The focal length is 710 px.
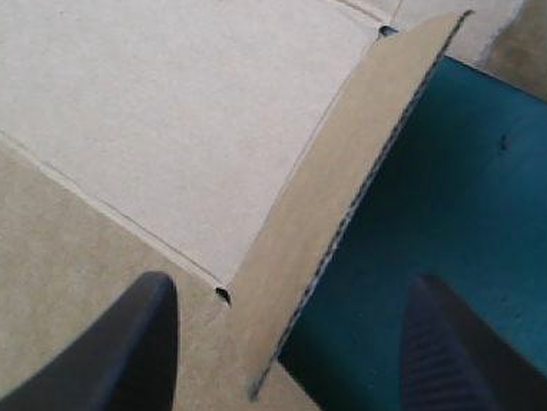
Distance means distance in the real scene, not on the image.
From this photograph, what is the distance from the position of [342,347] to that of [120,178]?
105 mm

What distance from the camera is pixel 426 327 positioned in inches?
4.13

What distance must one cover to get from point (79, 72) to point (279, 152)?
92 mm

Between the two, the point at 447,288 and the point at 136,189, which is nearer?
the point at 447,288

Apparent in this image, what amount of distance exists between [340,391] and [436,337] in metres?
0.152

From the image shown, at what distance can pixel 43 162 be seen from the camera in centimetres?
28.8

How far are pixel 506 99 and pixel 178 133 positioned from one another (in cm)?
11.6

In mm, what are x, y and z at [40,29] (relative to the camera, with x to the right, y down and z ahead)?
(-94, -71, 284)

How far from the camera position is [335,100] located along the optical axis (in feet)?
0.770

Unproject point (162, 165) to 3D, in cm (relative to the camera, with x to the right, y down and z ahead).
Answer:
(-4.2, -1.5, 26.5)

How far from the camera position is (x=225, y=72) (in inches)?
9.86

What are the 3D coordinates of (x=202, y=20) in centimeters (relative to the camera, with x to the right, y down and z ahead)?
(-2.6, -6.7, 25.2)

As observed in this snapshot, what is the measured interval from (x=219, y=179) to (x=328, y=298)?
0.187 feet

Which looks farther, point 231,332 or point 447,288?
point 231,332

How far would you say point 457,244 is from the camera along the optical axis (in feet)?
0.732

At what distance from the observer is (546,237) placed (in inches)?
8.38

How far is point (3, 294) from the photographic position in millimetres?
303

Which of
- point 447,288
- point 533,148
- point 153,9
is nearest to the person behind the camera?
point 447,288

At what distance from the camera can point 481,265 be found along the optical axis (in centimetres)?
22.2

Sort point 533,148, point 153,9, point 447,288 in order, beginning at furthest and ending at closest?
1. point 153,9
2. point 533,148
3. point 447,288

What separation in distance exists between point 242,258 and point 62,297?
84 mm

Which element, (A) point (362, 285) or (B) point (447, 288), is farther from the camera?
(A) point (362, 285)

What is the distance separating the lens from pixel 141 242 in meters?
0.272
